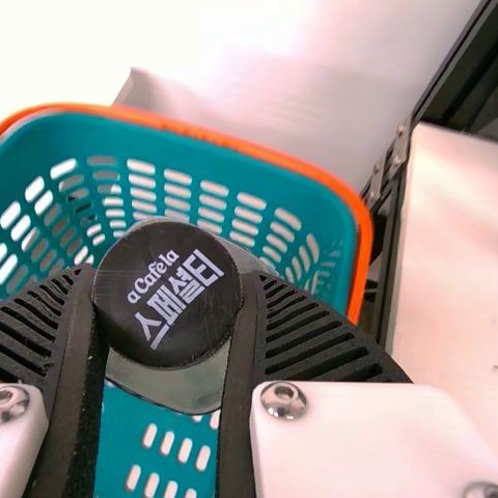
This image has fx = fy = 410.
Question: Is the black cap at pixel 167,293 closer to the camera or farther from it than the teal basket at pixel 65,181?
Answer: closer

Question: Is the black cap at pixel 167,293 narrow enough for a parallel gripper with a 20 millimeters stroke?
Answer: No.

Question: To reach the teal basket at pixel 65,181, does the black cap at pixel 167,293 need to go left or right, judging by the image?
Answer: left

